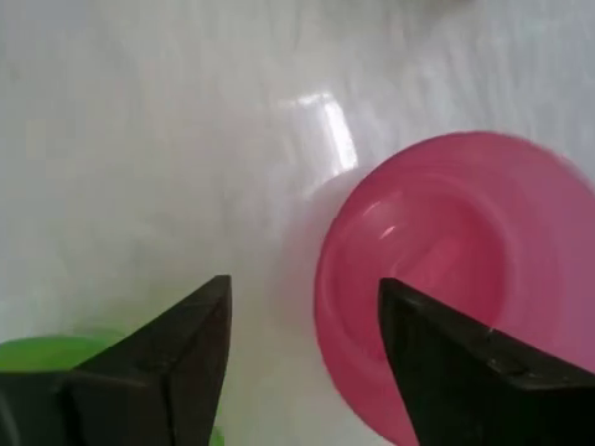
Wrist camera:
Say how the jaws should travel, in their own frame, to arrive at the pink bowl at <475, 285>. 9.3 centimeters right, 4.2 centimeters down, 8.1 centimeters forward.
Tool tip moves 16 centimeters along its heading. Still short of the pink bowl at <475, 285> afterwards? Nope.
